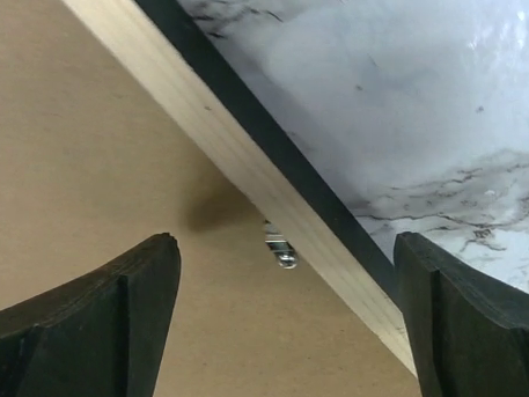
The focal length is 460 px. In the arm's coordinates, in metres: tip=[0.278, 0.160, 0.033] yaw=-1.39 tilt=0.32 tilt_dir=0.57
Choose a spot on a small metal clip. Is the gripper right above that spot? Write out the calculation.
Small metal clip: pixel (285, 252)
Where the gripper would land: (286, 244)
Offset right in the image ≈ -0.002 m
Offset up in the image ≈ -0.010 m
Image right, in the arm's axes = (cos(yaw), sin(yaw)) = (cos(-1.39), sin(-1.39)) = (0.180, -0.984)
Image up, in the arm's axes = (-sin(yaw), cos(yaw)) = (0.984, 0.180)
Move = offset right × image right + offset up × image up = -0.002 × (0.180, -0.984) + (-0.010) × (0.984, 0.180) = (-0.010, 0.000) m
Target = tip + move = (0.278, 0.160) + (-0.010, 0.000) = (0.268, 0.160) m
Length of the move = √((-0.010)² + 0.000²) = 0.010 m
Lined up (within 0.02 m)? 0.010 < 0.02, so yes
